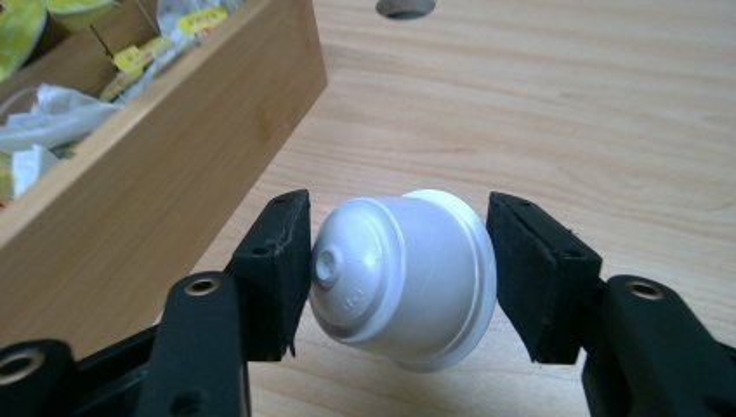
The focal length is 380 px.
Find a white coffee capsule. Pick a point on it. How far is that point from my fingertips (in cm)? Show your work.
Where the fingertips would meet: pixel (397, 230), depth ≈ 11.2 cm
White coffee capsule: pixel (401, 296), depth ≈ 7.9 cm
Forward = object depth − fingertip depth = 7.9 − 11.2 = -3.3 cm
Right of the fingertips ≈ -0.2 cm
Down from the fingertips ≈ 1.2 cm
Straight-line distance = √(forward² + right² + down²) = √((-3.3)² + (-0.2)² + 1.2²) = 3.5 cm
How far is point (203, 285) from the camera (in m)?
0.070
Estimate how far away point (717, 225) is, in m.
0.172
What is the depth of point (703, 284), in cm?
15.8
